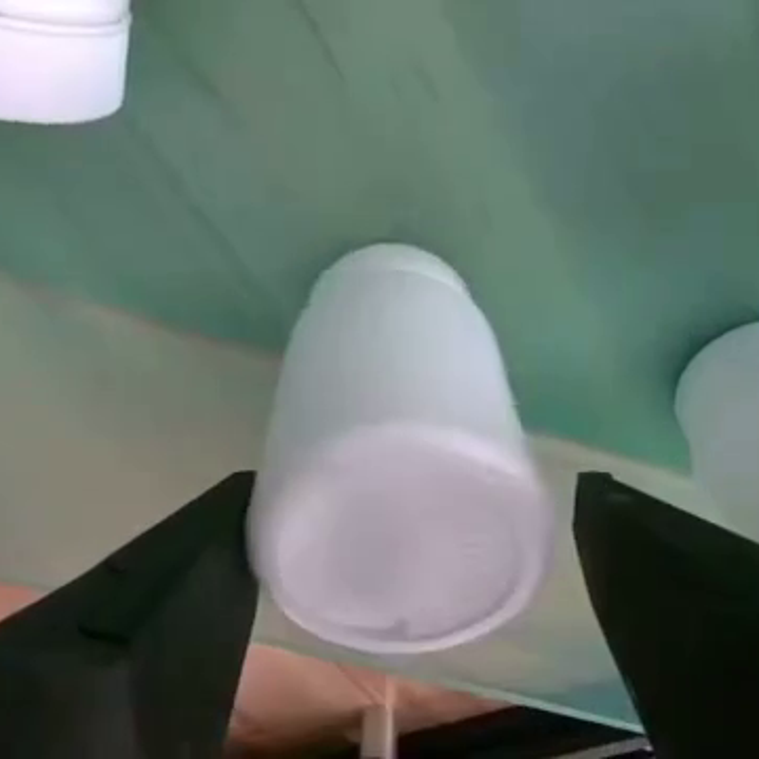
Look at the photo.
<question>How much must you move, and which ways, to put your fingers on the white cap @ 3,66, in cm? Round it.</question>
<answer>6cm left, then 6cm up, then 0cm back</answer>
